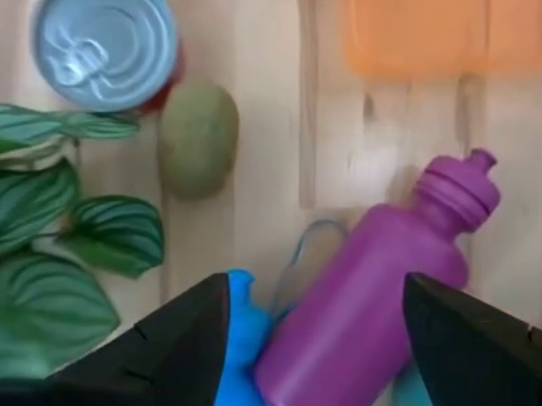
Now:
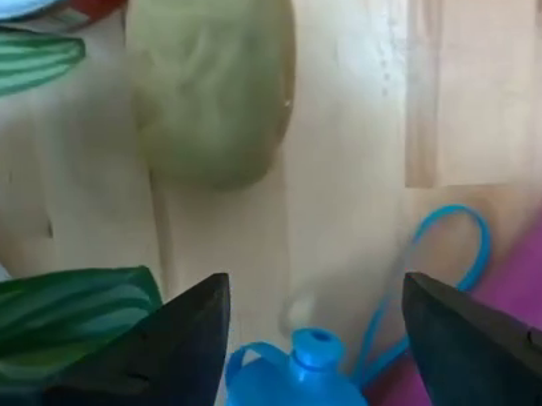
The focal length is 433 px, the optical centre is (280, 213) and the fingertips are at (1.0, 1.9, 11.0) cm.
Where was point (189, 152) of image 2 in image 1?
[184, 173]
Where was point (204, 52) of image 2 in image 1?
[194, 130]
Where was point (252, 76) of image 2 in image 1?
[214, 142]
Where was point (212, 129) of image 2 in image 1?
[195, 163]
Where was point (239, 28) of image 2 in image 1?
[209, 120]
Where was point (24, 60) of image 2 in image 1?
[114, 129]
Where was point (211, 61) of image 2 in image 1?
[196, 134]
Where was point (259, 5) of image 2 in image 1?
[219, 111]
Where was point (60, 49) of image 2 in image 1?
[130, 126]
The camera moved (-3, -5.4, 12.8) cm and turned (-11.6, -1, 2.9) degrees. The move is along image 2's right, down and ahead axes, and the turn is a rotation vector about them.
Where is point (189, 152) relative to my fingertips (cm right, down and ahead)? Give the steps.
Match in image 1: (184, 173)
Lens distortion: small
Without the rotation = (184, 173) rotated by (11.6, 1, -2.9) degrees = (184, 87)
Disparity in y = 87 - 152 = -65 px
Pixels from centre = 87 - 213 = -126 px
Depth = (focal length × move down - pixels from centre × move ahead) / disparity = (433 × (-5.4) - (-126) × 12.8) / (-65) = (-2338.2 - (-1612.8)) / (-65) = -725.4 / (-65) = 11.2 cm
Right of the camera = (x - centre x) × depth / focal length = (189 - 280) × 11.2 / 433 = -2.4 cm
Down from the camera = (y - centre y) × depth / focal length = (152 - 213) × 11.2 / 433 = -1.6 cm
From the fingertips = (right, down, depth) - fingertips = (-2.4, -1.6, 11.2) - (1.0, 1.9, 11.0) = (-3.4, -3.5, 0.2) cm
Between the fingers? no
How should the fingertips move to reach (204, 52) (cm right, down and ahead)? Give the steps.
Match in image 1: (194, 130)
Lens distortion: small
Without the rotation = (194, 130) rotated by (11.6, 1, -2.9) degrees = (190, 39)
Disparity in x = 190 - 204 = -14 px
Pixels from centre = 190 - 280 = -90 px
Depth = (focal length × move right - pixels from centre × move ahead) / disparity = (433 × (-3) - (-90) × 12.8) / (-14) = (-1299 - (-1152)) / (-14) = -147 / (-14) = 10.5 cm
Right of the camera = (x - centre x) × depth / focal length = (204 - 280) × 10.5 / 433 = -1.8 cm
Down from the camera = (y - centre y) × depth / focal length = (52 - 213) × 10.5 / 433 = -3.9 cm
From the fingertips = (right, down, depth) - fingertips = (-1.8, -3.9, 10.5) - (1.0, 1.9, 11.0) = (-2.8, -5.8, -0.5) cm
Between the fingers? no
